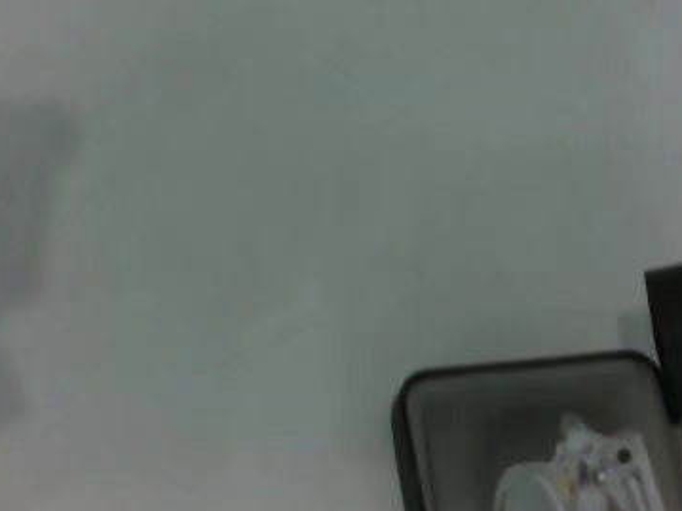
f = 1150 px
farther target (the spot at pixel (x=568, y=56), the case at (x=409, y=441)) - The spot at pixel (x=568, y=56)
the spot at pixel (x=33, y=365) depth value - 28 centimetres
the spot at pixel (x=523, y=426) depth from viewpoint - 27 centimetres
spatial distance the spot at pixel (x=154, y=483) to the case at (x=409, y=441) - 6 centimetres
dist the spot at pixel (x=33, y=365) to the spot at pixel (x=523, y=426) - 12 centimetres
3D dist the spot at pixel (x=568, y=56) to the spot at pixel (x=473, y=502) - 15 centimetres
measured depth of the spot at pixel (x=168, y=209) - 30 centimetres
